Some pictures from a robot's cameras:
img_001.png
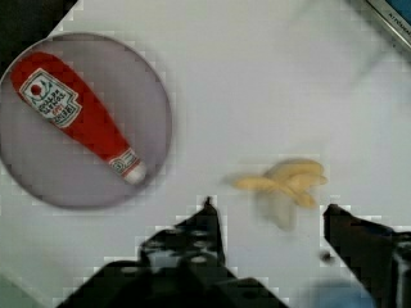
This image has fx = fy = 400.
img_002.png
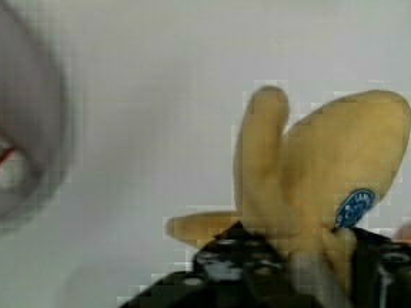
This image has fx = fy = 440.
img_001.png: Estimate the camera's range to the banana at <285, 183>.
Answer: about 21.4 inches
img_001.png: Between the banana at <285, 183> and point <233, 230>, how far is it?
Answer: about 3.8 inches
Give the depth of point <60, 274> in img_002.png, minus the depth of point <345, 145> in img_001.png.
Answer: -6.5 inches
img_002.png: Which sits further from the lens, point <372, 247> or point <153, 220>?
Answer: point <153, 220>
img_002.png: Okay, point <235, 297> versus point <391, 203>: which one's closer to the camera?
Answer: point <235, 297>
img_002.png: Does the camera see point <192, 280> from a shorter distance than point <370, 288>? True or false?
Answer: true
